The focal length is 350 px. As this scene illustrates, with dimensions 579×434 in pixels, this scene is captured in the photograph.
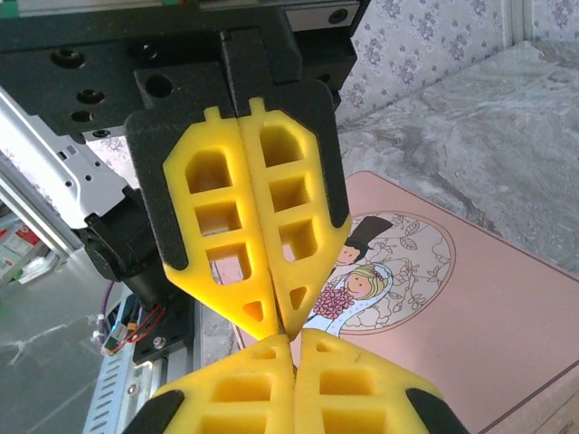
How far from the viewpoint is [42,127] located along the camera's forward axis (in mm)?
322

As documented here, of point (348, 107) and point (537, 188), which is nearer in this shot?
point (537, 188)

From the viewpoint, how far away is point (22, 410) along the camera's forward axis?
15.73 inches

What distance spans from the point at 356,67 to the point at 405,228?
0.529 m

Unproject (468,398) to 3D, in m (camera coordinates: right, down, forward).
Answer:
(0.080, 0.081, 0.157)

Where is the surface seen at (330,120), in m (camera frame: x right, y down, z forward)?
(0.010, -0.025, 0.092)

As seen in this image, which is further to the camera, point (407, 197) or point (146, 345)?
point (146, 345)

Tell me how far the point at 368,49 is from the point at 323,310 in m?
0.607

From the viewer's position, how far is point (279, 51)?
88mm

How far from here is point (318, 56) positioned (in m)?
0.119

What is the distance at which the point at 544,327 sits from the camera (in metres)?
0.168

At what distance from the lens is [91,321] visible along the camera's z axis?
0.487 metres

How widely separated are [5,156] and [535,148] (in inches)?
31.70

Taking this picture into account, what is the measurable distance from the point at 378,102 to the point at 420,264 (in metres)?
0.582

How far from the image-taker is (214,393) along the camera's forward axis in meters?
0.066

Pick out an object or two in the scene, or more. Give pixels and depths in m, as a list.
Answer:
- pink box (488,316): 0.184 m

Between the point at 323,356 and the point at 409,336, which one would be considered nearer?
the point at 323,356

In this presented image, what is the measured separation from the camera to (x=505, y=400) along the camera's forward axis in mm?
151
